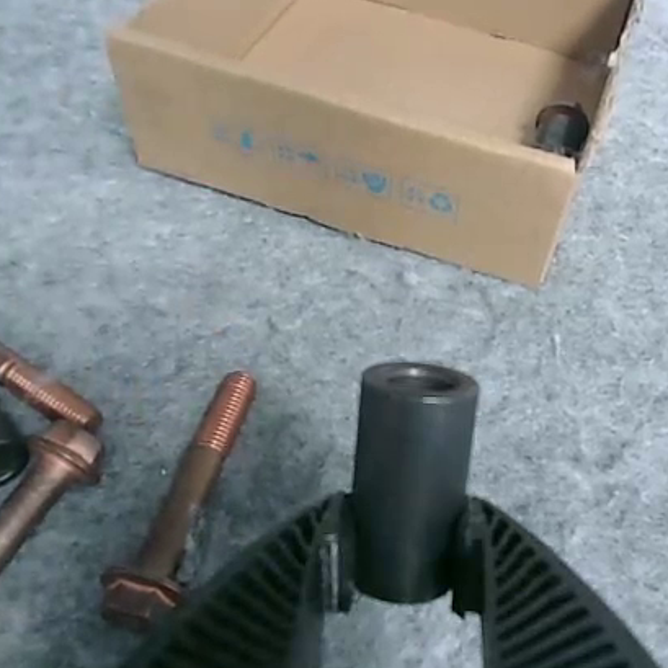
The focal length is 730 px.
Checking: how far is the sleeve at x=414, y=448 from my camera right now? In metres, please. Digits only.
0.11
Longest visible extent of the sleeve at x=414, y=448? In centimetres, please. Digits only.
4
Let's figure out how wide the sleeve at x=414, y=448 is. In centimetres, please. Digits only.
2
